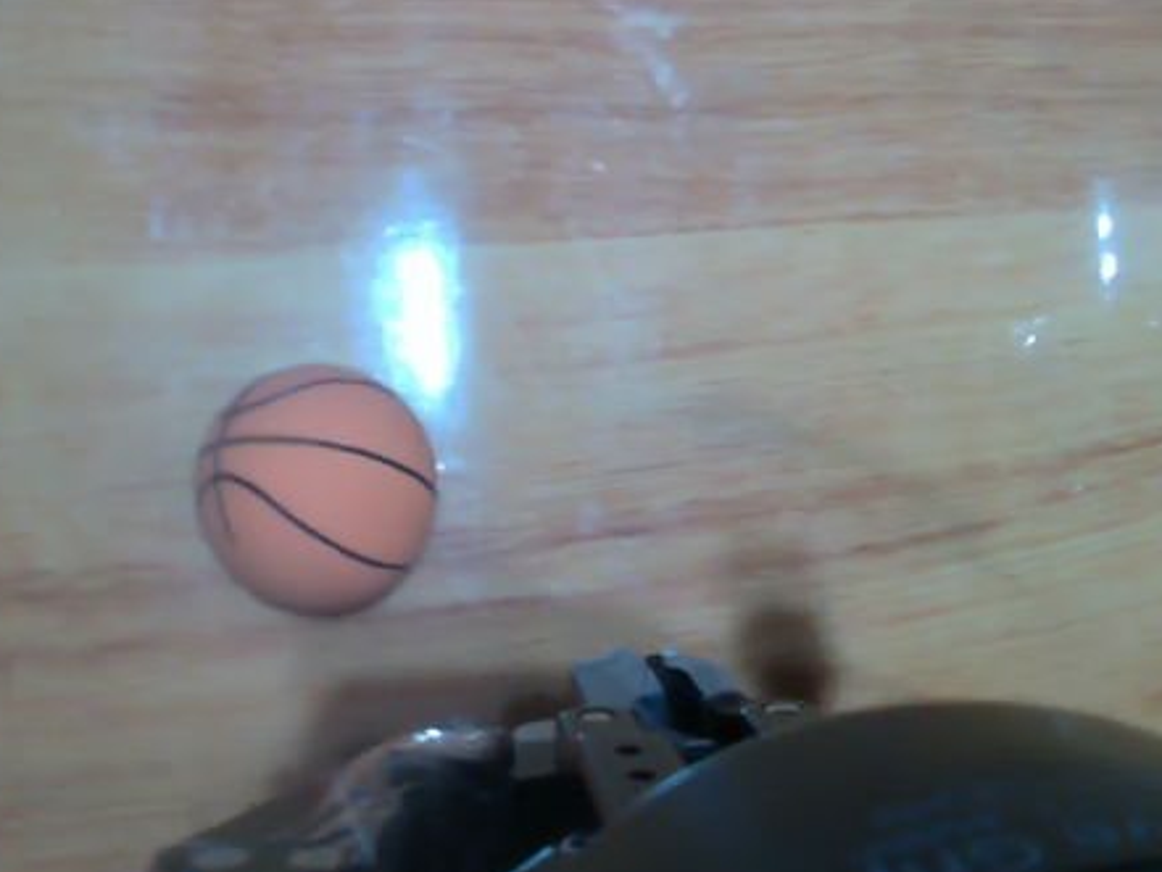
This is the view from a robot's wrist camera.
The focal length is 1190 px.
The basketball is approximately 5.9cm in width.
